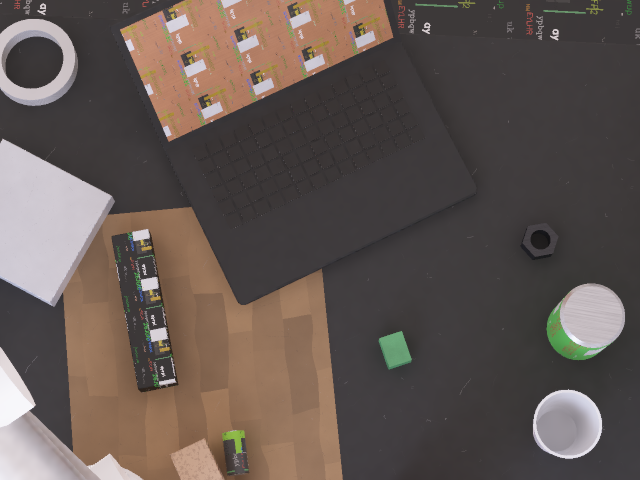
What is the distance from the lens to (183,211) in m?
1.886

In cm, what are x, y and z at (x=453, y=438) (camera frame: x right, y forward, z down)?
(15.8, 183.0, 23.4)

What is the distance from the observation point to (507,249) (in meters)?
1.878

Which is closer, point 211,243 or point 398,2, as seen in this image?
point 211,243

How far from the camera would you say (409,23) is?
8.536ft

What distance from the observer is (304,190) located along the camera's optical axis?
1879 millimetres

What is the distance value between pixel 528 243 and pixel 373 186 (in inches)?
7.83

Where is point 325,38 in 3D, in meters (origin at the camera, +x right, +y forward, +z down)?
(0.007, 1.874, -0.244)

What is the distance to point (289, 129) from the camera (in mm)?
1895

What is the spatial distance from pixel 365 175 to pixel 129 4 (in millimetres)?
874

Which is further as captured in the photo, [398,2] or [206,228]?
[398,2]

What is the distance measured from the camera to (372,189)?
6.169ft

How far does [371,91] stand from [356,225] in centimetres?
17.0

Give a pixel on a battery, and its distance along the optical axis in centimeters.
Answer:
[235,453], 179.8 centimeters

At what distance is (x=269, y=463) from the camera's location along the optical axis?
5.977 ft

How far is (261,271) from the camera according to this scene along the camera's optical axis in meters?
1.858

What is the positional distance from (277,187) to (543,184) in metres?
0.325

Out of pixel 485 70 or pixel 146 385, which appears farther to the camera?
pixel 485 70
